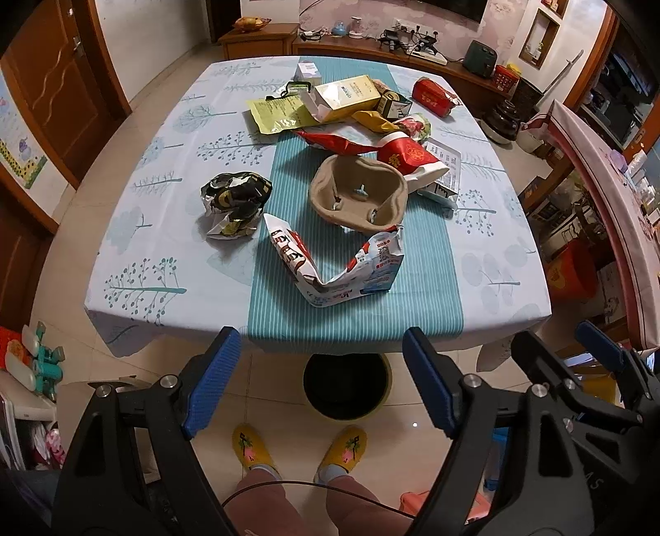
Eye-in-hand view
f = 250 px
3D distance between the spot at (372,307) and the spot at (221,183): 197 mm
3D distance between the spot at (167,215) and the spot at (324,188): 199 mm
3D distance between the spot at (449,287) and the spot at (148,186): 406 mm
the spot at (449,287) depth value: 245 mm
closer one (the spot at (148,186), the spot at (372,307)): the spot at (372,307)
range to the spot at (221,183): 239 mm
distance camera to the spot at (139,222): 264 mm
